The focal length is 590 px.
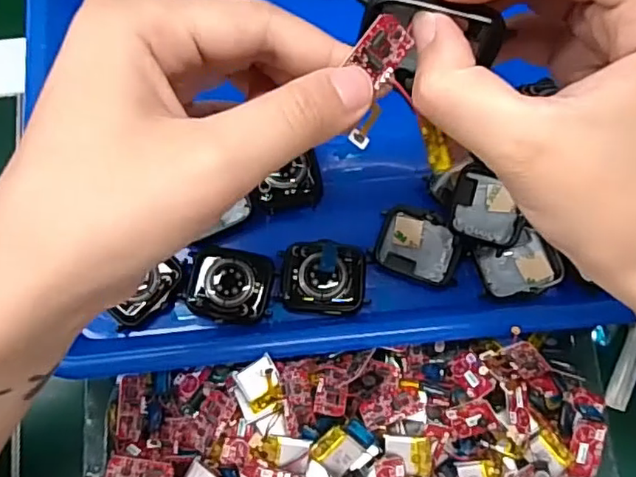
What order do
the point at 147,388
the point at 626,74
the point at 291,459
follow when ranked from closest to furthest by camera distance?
the point at 626,74 → the point at 291,459 → the point at 147,388

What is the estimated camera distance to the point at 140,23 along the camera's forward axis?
145 millimetres

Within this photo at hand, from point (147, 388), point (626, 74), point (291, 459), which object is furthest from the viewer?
point (147, 388)

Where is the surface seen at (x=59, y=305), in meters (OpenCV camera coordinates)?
(-0.065, 0.017, 0.147)

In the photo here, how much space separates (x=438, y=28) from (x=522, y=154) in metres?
0.043

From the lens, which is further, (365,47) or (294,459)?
(294,459)

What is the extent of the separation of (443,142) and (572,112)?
0.038 metres

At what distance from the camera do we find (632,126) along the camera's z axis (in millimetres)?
157

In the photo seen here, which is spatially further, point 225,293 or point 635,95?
point 225,293

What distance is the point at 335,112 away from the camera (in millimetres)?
160

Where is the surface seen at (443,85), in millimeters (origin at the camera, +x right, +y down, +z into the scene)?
(35, -42, 163)

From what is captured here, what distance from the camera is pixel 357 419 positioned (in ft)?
0.926

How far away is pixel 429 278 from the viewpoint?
306 millimetres

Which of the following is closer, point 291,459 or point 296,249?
point 291,459

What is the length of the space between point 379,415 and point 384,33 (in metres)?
0.181

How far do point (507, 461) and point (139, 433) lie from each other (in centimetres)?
17.9

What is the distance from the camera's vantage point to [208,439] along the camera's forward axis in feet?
0.898

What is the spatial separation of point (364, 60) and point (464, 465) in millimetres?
194

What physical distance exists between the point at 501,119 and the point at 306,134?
0.055m

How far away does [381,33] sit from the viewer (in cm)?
16.9

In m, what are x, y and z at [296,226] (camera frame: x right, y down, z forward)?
(-0.012, -0.006, 0.313)

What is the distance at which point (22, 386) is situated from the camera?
184 millimetres

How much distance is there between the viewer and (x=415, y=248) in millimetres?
312
